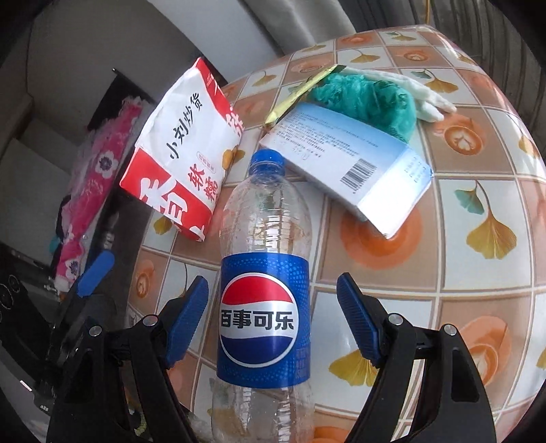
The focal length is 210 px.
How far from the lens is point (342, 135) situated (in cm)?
16.4

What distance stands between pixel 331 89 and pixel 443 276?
199 millimetres

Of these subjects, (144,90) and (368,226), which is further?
(144,90)

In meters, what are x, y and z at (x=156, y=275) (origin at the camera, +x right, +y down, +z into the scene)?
(-0.168, 0.074, 0.270)

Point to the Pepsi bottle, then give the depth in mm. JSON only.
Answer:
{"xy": [264, 283], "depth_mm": 115}

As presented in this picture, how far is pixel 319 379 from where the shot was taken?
13.0 cm

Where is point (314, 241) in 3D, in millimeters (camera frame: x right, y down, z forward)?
(38, 14, 180)

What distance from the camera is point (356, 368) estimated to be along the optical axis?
0.121 meters

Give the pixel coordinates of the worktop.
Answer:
(471,273)

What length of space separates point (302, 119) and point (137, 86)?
7.469 ft

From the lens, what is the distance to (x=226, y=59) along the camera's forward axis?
0.700m

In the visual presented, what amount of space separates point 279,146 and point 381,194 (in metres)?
0.108

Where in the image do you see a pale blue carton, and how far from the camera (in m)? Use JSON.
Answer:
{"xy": [351, 164], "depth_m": 0.151}

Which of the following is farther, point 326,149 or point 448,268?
point 326,149

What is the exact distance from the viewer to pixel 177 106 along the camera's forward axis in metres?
0.166

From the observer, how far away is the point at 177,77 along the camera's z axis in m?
1.394

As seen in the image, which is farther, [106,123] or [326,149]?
[106,123]

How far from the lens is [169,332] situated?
0.069 metres

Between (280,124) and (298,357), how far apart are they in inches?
8.37

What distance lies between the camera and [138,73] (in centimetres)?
130.3
